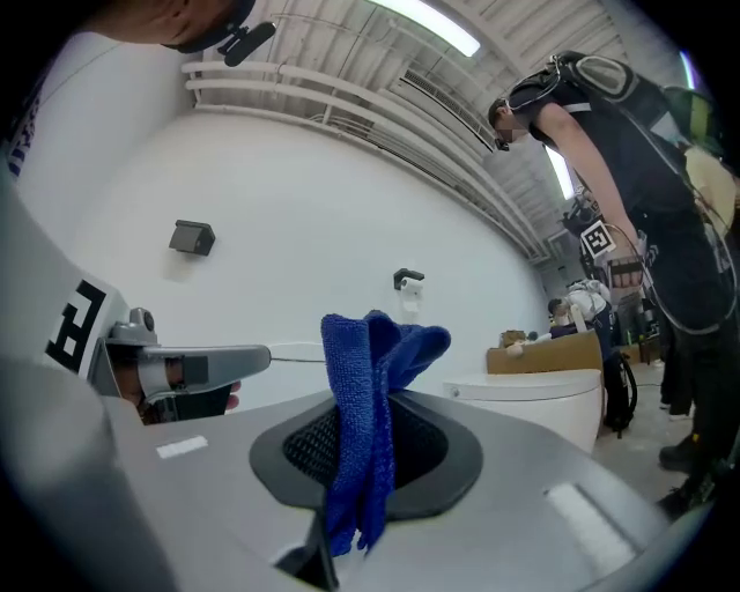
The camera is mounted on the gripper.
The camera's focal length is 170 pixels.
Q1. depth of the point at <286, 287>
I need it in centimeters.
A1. 73.7 centimeters

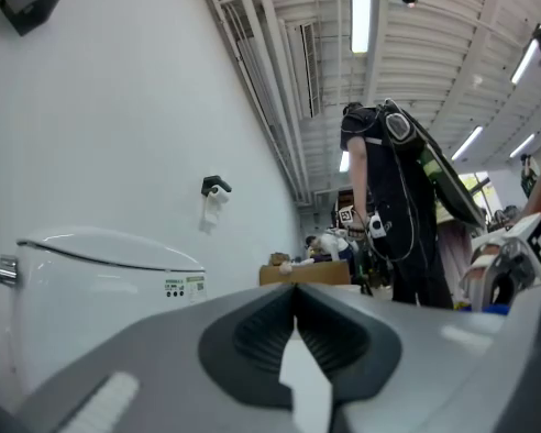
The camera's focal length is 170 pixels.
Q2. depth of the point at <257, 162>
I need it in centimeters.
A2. 187.4 centimeters

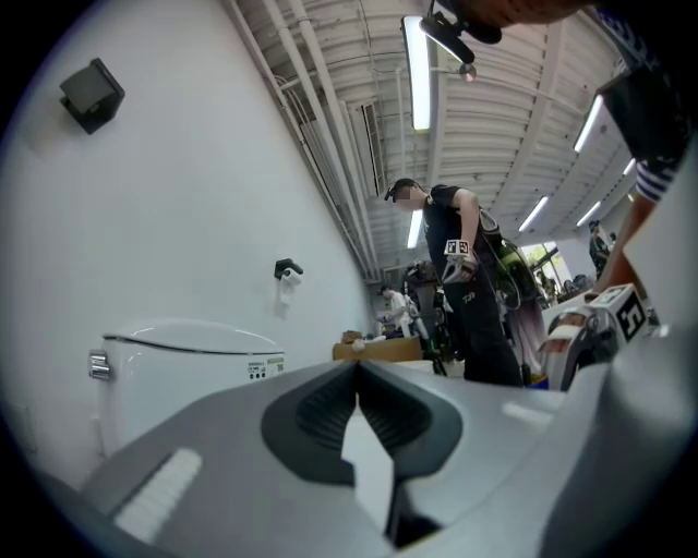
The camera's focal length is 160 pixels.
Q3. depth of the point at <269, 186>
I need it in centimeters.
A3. 93.3 centimeters

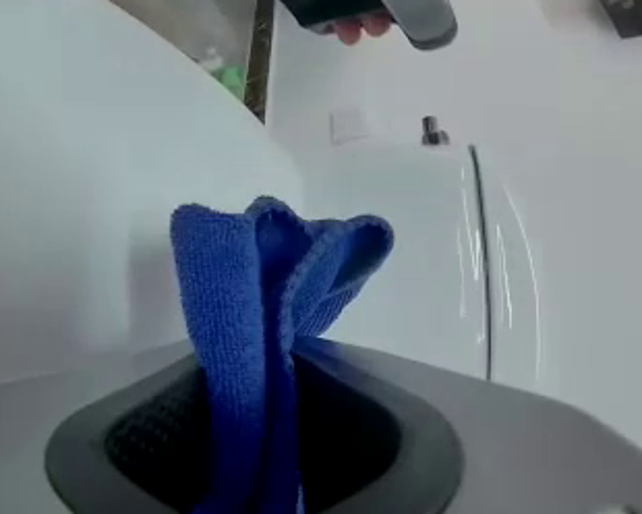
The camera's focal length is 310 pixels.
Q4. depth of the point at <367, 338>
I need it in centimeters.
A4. 32.4 centimeters

